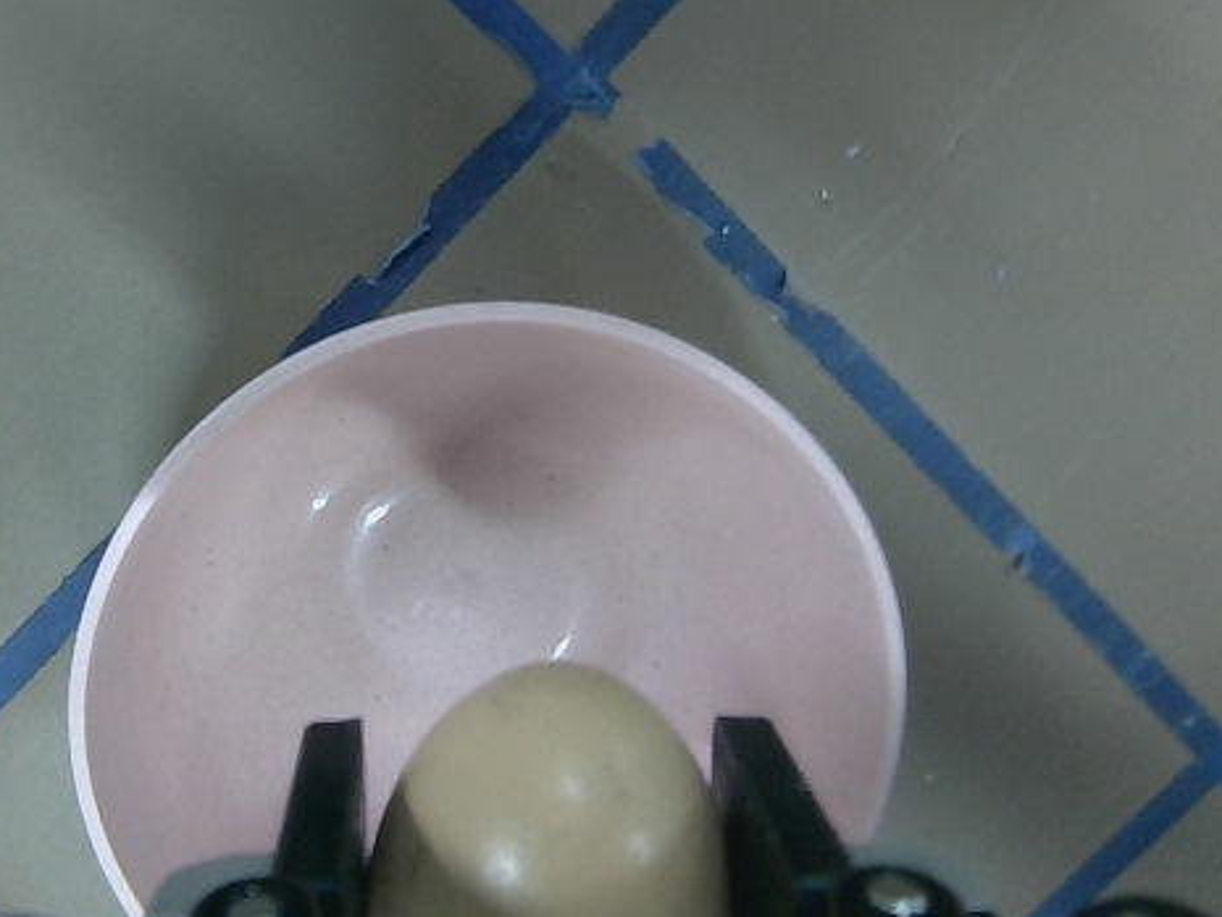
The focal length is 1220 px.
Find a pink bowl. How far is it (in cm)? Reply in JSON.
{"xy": [453, 497], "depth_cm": 27.3}
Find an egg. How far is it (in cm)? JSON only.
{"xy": [547, 842], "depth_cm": 13.4}
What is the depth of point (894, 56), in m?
0.27
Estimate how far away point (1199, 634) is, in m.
0.30
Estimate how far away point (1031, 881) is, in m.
0.31
